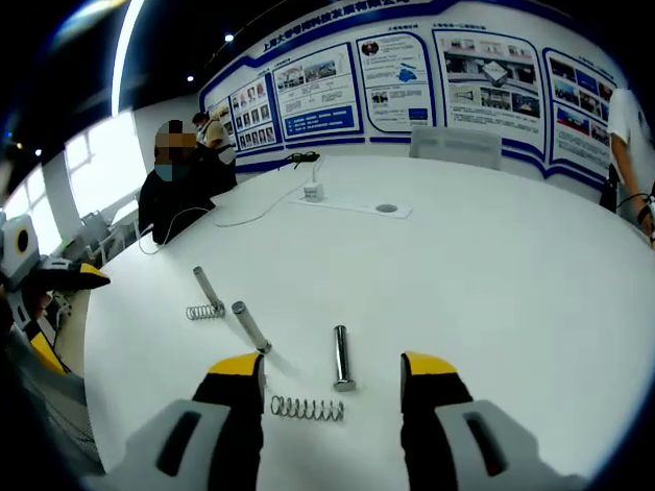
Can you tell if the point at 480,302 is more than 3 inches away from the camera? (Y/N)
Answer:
Y
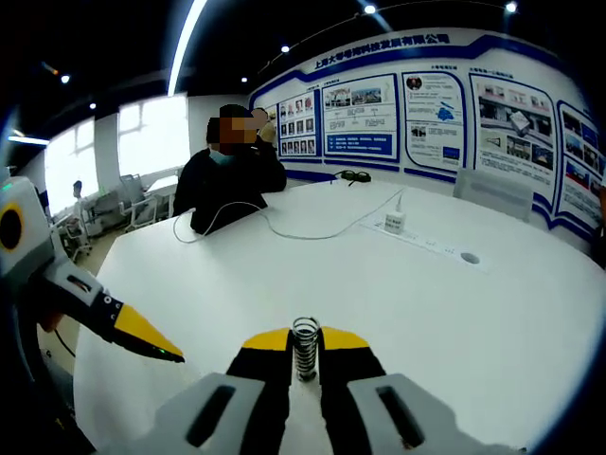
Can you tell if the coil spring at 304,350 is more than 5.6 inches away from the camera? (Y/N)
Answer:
N
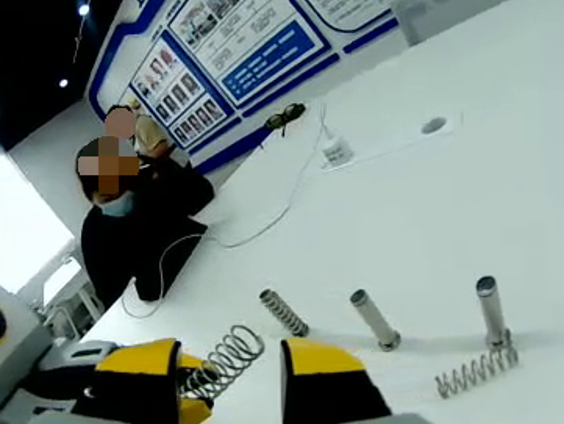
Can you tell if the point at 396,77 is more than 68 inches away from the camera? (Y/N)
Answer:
N
